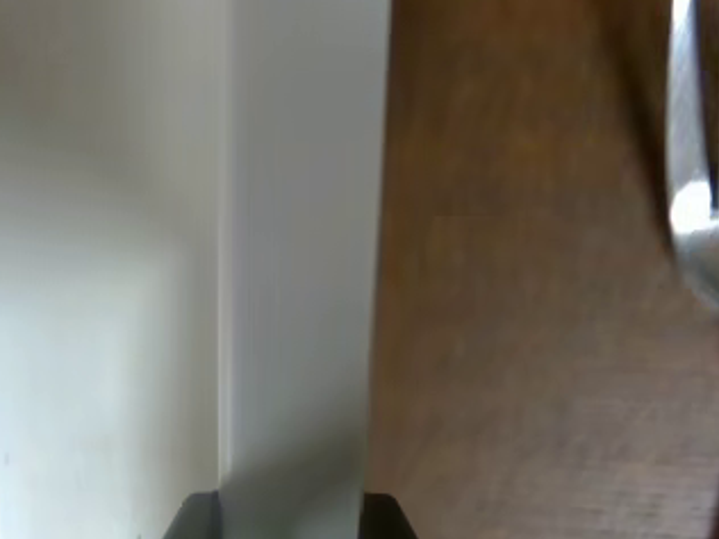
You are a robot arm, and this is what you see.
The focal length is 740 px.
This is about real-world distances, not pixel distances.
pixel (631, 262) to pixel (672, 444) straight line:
34 mm
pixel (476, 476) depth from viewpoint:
140 mm
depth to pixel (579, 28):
121 mm
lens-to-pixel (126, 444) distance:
141 mm
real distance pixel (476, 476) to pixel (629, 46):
79 mm
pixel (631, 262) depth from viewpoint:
129 mm
